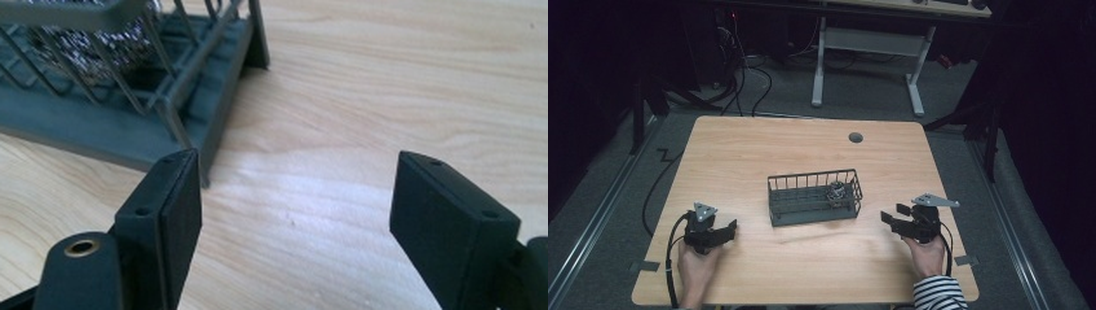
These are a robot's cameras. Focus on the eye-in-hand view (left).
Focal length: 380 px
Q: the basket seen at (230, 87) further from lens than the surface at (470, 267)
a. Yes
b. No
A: a. Yes
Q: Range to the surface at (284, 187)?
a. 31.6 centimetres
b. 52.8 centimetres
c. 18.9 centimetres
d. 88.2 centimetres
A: c. 18.9 centimetres
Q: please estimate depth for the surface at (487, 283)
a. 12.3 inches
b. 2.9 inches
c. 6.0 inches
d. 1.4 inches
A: b. 2.9 inches
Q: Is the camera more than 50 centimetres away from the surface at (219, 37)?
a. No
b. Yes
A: a. No
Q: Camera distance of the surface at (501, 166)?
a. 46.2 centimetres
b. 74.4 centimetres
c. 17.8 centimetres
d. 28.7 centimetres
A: c. 17.8 centimetres
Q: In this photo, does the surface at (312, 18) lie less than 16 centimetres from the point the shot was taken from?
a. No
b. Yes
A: a. No
